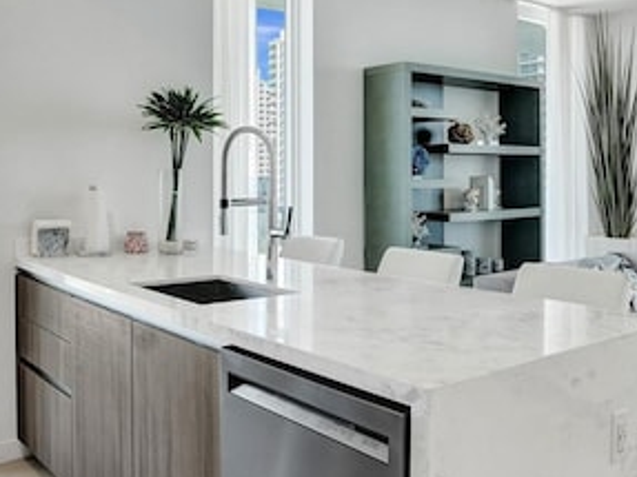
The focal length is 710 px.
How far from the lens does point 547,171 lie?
6409mm

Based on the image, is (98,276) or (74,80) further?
(74,80)

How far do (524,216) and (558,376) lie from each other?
4.22 meters

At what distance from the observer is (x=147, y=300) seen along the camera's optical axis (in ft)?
6.89

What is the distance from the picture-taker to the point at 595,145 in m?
6.36

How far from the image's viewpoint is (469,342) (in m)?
1.65

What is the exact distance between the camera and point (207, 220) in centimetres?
374

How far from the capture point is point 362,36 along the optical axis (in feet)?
15.7

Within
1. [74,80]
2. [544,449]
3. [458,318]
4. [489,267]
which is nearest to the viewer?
[544,449]

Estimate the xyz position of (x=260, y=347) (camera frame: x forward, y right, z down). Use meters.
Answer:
(1.66, -0.14, 0.24)

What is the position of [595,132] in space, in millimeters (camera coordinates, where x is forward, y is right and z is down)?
(6371, 2350, -943)

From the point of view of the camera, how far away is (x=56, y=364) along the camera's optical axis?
2761mm

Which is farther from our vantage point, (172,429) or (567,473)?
(172,429)

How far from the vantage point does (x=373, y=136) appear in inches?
187

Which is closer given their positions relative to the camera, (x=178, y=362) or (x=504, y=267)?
(x=178, y=362)

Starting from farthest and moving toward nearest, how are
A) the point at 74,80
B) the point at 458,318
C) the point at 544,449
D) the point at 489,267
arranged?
the point at 489,267 → the point at 74,80 → the point at 458,318 → the point at 544,449

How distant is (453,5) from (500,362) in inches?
177

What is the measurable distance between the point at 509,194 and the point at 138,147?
342 cm

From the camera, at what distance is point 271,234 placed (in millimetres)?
2609

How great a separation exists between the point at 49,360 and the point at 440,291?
1585mm

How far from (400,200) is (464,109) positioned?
1.38 m

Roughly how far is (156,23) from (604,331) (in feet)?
8.54

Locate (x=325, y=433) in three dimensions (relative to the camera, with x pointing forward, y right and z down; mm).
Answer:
(1515, 6, 393)
